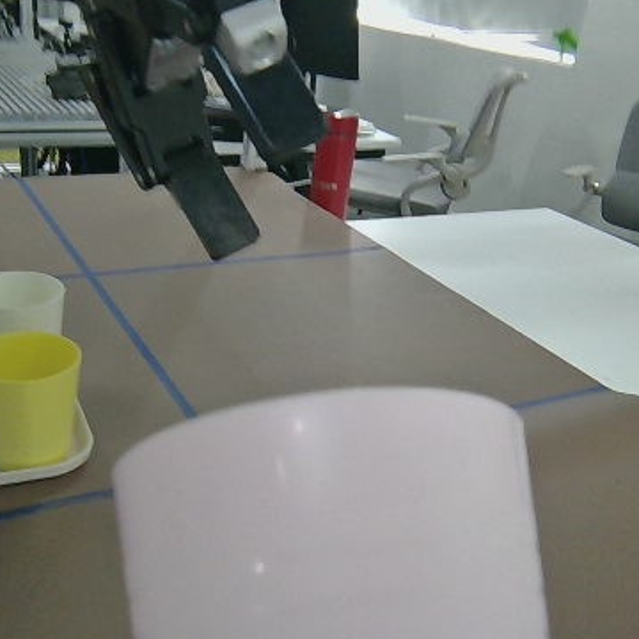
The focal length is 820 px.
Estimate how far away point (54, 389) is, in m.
0.553
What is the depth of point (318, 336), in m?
0.842
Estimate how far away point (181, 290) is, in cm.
91.4
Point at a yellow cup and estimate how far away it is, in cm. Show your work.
Location: (15, 387)
Opposite edges: (23, 332), (23, 467)
Apparent size = 467 - 332 = 135 px
True size ≈ 9.7 cm
Depth = focal length * true size / apparent size = 820 * 9.7 / 135 = 58.9 cm
